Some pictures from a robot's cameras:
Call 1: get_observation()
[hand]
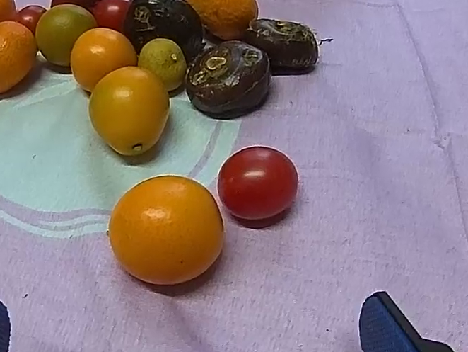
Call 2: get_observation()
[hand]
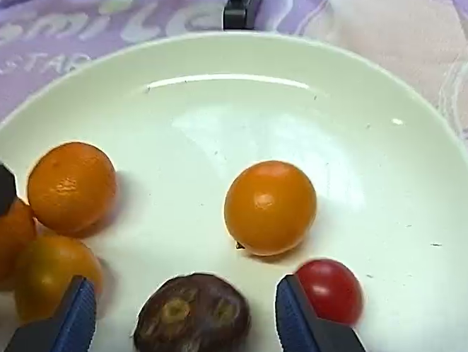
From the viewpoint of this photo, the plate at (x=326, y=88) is 23 cm away.
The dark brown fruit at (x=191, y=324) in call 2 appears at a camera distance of 14 cm.
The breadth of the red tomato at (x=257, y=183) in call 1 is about 3 cm.
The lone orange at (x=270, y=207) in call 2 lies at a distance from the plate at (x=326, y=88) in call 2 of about 10 cm.
